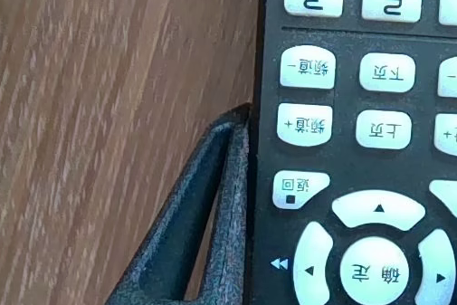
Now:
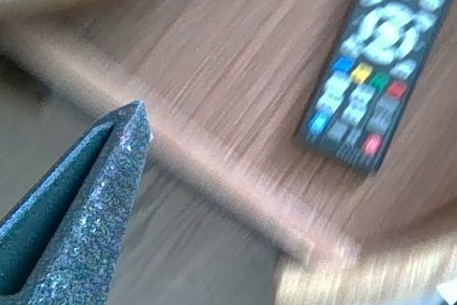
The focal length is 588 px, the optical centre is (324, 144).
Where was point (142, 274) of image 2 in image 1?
out of view
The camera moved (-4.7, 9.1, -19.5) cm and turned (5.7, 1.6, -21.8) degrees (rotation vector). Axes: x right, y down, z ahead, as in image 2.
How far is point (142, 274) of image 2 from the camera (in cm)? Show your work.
Same point in image 1: out of view, so can't triangulate
Depth ≈ 81.2 cm
